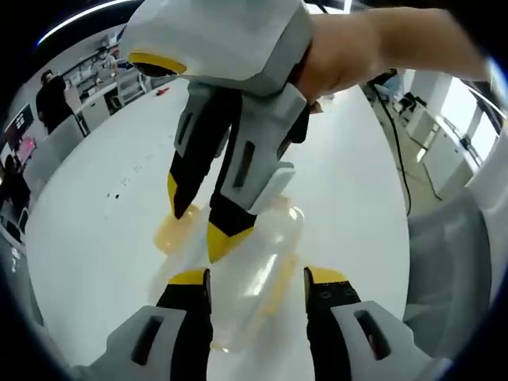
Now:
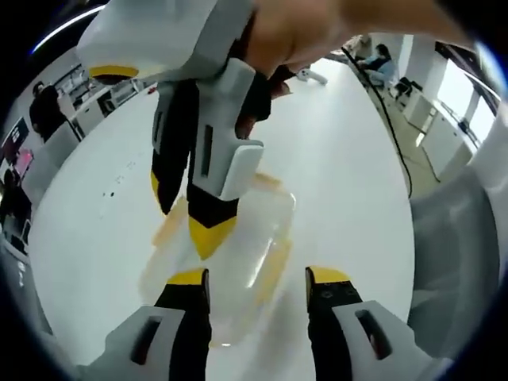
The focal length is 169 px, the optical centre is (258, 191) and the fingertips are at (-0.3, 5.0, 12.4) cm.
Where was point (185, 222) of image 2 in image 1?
[197, 229]
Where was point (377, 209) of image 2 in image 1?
[377, 226]
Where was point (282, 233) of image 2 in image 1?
[290, 246]
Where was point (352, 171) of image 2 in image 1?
[356, 189]
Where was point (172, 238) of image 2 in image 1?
[184, 243]
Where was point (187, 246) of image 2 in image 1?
[198, 251]
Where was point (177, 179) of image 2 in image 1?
[195, 185]
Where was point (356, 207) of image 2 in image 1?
[358, 224]
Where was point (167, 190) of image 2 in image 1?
[183, 195]
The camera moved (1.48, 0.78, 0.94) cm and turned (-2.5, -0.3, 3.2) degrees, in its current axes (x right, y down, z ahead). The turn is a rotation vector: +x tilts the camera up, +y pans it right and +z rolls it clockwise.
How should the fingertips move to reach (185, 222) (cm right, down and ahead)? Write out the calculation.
In image 1: (197, 229)
Lens distortion: too large to triangulate
Estimated depth ≈ 22.9 cm
Right of the camera ≈ -10.7 cm
Down from the camera ≈ 4.6 cm
Offset = (right, down, depth) - fingertips = (-10.7, 4.6, 22.9) - (-0.3, 5.0, 12.4) = (-10.4, -0.4, 10.5) cm
Is that point where the fingertips would close? no
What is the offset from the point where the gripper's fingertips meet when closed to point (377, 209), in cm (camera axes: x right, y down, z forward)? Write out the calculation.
In image 1: (377, 226)
Lens distortion: too large to triangulate
Estimated depth ≈ 23.9 cm
Right of the camera ≈ 20.8 cm
Down from the camera ≈ 3.1 cm
Offset = (right, down, depth) - fingertips = (20.8, 3.1, 23.9) - (-0.3, 5.0, 12.4) = (21.1, -1.9, 11.5) cm
Is that point where the fingertips would close? no
